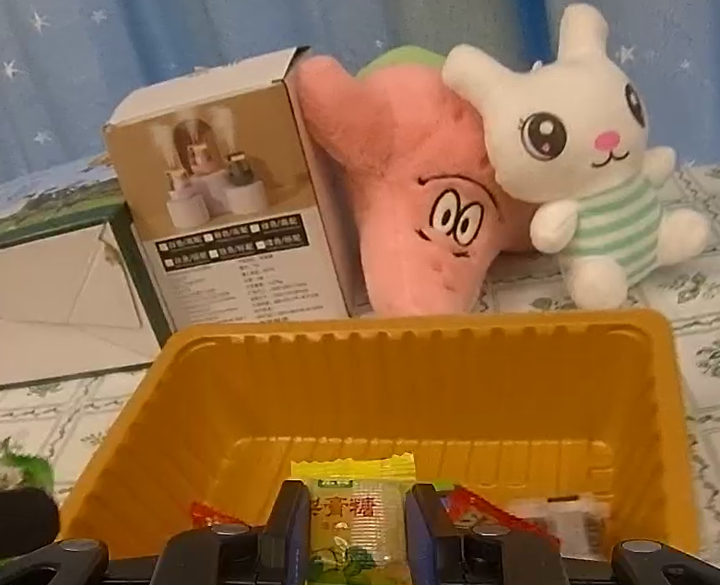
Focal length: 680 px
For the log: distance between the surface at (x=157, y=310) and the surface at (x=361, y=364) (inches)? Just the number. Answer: 7.7
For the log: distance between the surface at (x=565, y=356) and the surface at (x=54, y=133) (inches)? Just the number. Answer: 29.2
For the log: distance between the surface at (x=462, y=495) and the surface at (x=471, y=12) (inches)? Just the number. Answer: 17.1
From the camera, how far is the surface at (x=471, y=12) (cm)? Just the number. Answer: 55.4
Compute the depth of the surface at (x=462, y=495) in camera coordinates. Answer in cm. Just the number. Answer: 26.9
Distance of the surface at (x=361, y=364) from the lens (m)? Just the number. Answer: 0.354
